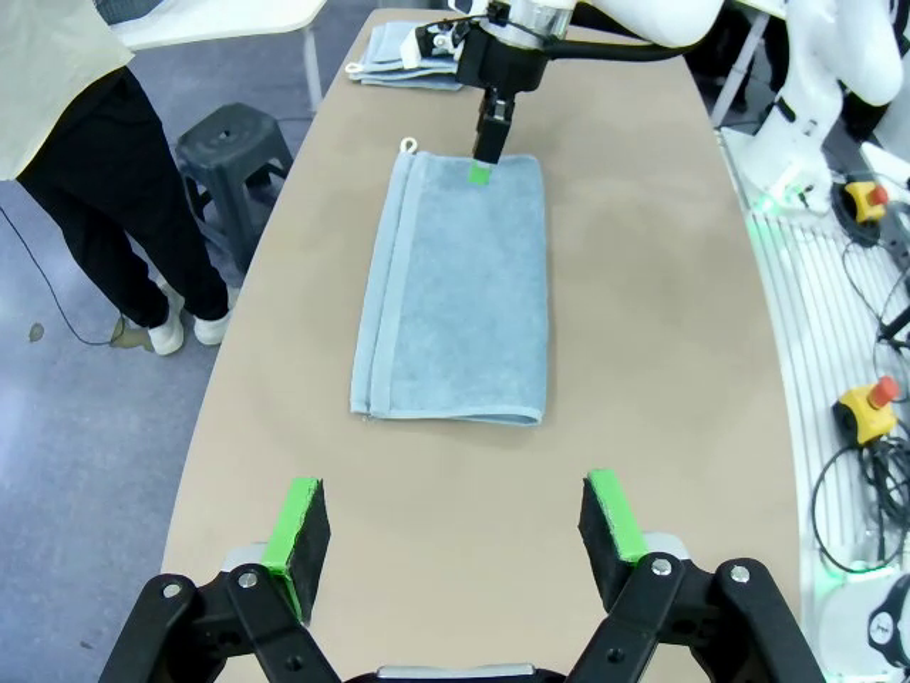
Going by the picture alone, is the red emergency button seen at (886, 390) up or down from the dark stool seen at (229, 152)? One word.
Down
The towel seen at (452, 320) is the target. Which way does the red emergency button seen at (886, 390) have to move in the image to reach it, right or left?
Left
Judging by the photo, is the towel seen at (452, 320) more to the left or more to the right than the dark stool seen at (229, 152)?
Right
Quick one: the towel seen at (452, 320) narrower than 0.31 metres?
Yes
camera-relative depth of the red emergency button seen at (886, 390) versus the dark stool seen at (229, 152): farther or closer?
Closer
